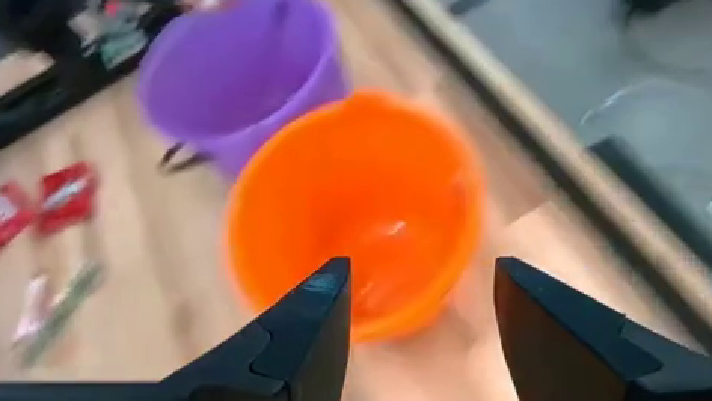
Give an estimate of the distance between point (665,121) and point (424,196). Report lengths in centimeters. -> about 122 cm
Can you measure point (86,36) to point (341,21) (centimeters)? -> about 34 cm
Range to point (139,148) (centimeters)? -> about 59 cm
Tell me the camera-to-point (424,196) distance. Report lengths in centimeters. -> about 38 cm
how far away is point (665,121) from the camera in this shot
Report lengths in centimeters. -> about 128 cm
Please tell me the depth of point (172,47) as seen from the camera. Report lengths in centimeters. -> about 46 cm
